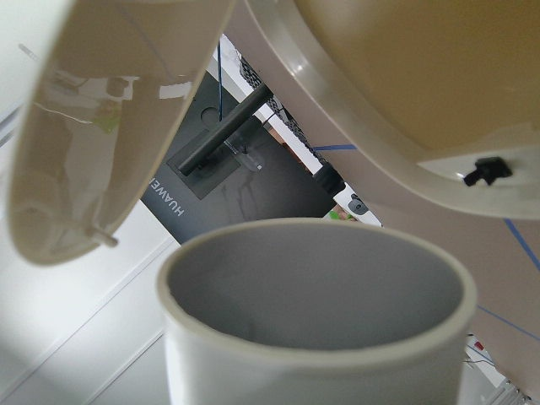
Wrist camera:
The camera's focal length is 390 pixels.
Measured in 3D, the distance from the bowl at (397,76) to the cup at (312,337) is one hundred fourteen millimetres.
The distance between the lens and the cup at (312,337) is one hundred forty-eight millimetres.
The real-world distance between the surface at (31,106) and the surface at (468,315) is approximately one hundred twenty millimetres.
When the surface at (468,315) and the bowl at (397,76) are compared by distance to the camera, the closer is the surface at (468,315).
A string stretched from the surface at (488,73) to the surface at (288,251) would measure ninety-nine millimetres.
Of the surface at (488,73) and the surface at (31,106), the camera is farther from the surface at (488,73).
